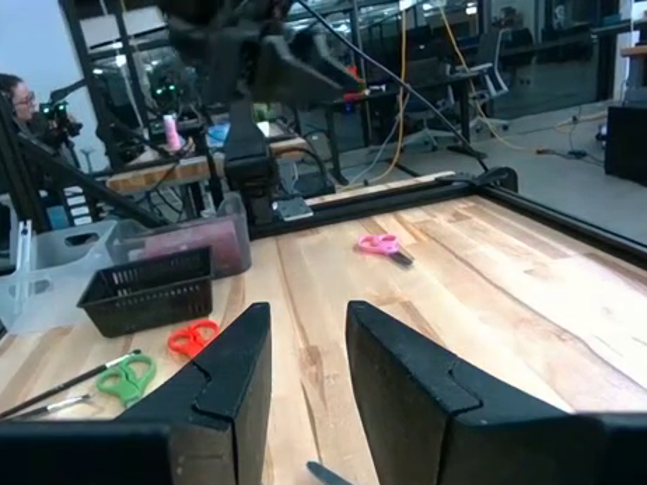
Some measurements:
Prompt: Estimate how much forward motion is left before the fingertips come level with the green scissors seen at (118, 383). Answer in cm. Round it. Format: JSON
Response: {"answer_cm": 26}

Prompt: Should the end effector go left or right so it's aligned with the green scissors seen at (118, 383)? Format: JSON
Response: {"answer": "left"}

